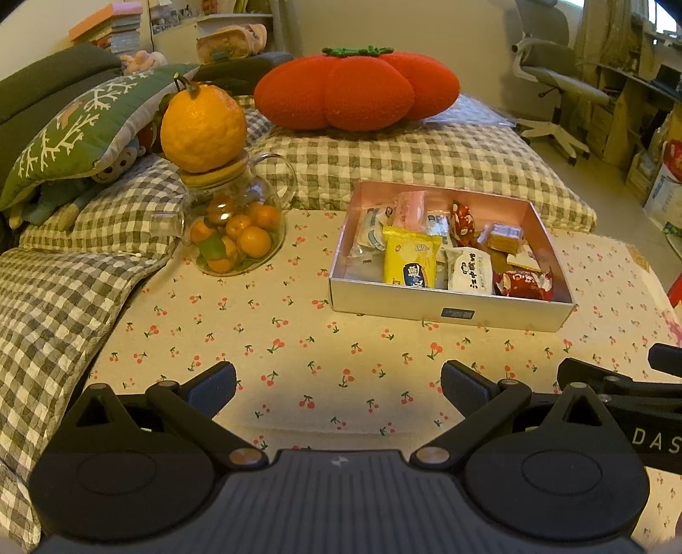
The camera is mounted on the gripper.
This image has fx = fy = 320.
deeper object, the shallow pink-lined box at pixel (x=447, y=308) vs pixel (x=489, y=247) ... pixel (x=489, y=247)
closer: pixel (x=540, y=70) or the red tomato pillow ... the red tomato pillow
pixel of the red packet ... (x=524, y=283)
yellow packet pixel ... (x=409, y=262)
